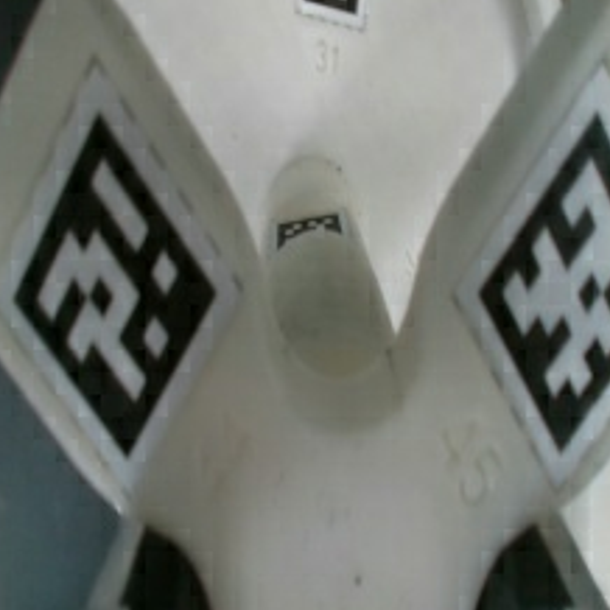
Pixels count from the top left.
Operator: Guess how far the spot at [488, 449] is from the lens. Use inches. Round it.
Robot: 3 inches.
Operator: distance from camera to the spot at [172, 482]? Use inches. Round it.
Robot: 3 inches.
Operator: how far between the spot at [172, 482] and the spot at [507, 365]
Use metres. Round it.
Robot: 0.05 metres.
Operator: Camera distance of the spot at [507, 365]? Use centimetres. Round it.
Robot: 6 centimetres.
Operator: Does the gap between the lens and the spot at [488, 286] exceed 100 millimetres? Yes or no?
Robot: No.
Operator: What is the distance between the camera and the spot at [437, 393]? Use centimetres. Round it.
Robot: 7 centimetres.
